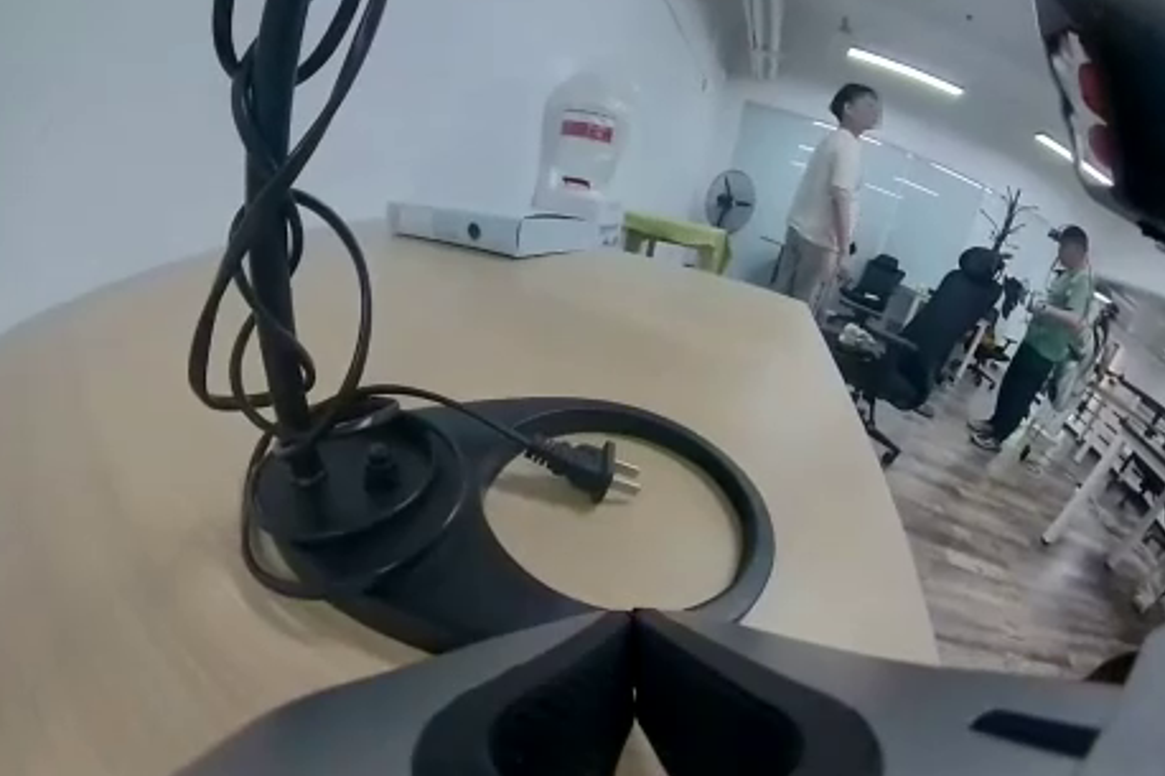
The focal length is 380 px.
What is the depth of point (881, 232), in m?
3.873
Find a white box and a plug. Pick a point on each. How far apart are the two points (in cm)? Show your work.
White box: at (504, 235), depth ≈ 53.9 cm
Plug: at (583, 466), depth ≈ 16.0 cm
Offset across the image ≈ 33.4 cm
Depth offset = 53.9 - 16.0 = 37.9 cm
Straight-line distance = √(offset across the image² + depth offset²) = √(33.4² + 37.9²) = 50.5 cm
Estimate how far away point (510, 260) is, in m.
0.540
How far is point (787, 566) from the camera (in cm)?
15.7
